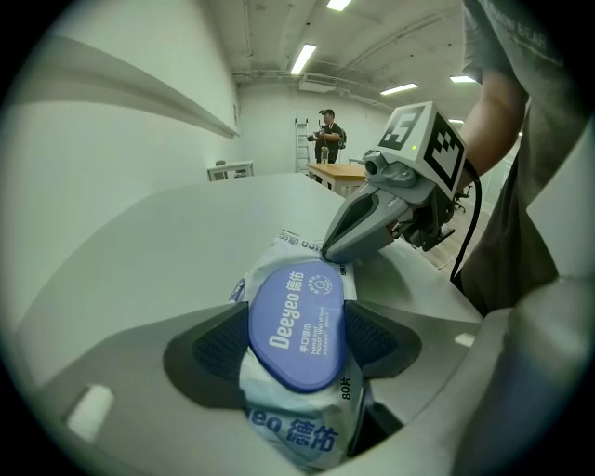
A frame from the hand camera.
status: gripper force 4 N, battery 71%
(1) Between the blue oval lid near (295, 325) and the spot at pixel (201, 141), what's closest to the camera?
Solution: the blue oval lid near (295, 325)
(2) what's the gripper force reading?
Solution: 4 N
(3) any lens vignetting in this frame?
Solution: Yes, dark rounded corners
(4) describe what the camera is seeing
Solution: A gripper holds a pack of Deeyeo wipes over a white table while a second handheld gripper with black-and-white markers touches it, with a person standing in the background of a white room.
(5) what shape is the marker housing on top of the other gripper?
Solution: Cube-like
